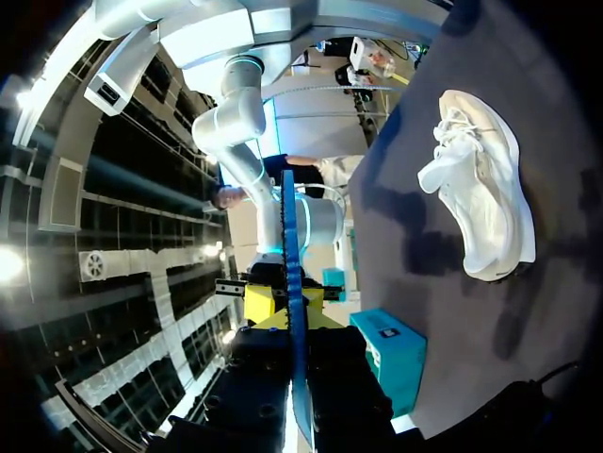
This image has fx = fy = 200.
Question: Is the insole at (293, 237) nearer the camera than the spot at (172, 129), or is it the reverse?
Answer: It's the insole at (293, 237).

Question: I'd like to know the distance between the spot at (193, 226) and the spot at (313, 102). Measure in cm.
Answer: Close to 418.1 cm.

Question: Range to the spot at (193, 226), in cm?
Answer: It's about 473.8 cm away.

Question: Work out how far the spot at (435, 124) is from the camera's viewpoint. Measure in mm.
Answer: Around 302 mm.

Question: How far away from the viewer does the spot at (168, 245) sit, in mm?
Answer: I'd say 3741 mm.

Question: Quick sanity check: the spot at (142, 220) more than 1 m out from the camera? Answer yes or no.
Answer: Yes

